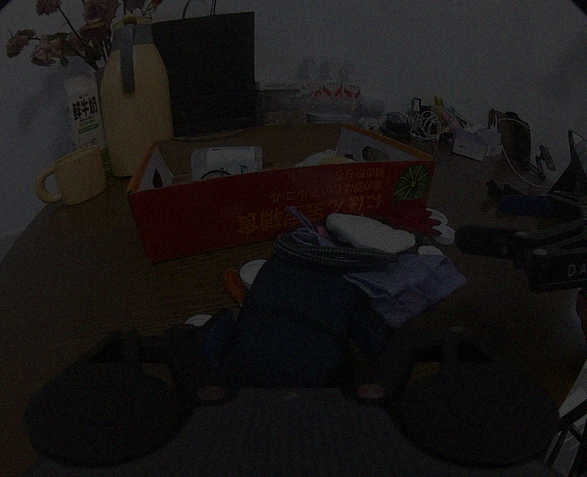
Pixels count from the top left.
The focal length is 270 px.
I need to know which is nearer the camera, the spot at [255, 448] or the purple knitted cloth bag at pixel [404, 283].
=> The spot at [255, 448].
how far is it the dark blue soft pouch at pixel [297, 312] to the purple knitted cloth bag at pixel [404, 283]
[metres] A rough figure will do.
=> 0.08 meters.
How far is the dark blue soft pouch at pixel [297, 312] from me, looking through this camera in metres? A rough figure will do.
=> 0.13 meters.
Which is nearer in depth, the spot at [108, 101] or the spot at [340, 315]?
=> The spot at [340, 315].
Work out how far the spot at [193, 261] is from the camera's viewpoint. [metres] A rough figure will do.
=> 0.23 meters.
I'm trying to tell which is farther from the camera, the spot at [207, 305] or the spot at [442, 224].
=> The spot at [442, 224].
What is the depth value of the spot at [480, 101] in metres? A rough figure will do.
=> 0.85 meters.
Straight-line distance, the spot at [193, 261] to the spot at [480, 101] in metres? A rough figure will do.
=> 1.26 meters.
